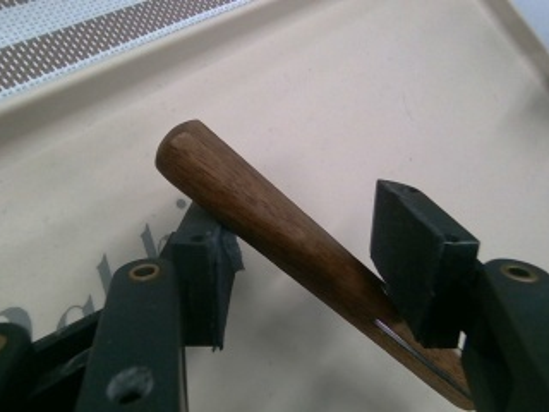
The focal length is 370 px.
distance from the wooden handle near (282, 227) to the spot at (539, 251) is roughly 17.5 centimeters
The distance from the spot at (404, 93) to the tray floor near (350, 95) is 3.6 centimeters.
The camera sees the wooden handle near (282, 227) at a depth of 7.8 centimeters.
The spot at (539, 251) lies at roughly 19.0 centimeters from the camera.
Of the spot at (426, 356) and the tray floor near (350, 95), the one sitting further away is the tray floor near (350, 95).
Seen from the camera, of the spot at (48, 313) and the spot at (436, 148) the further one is the spot at (436, 148).
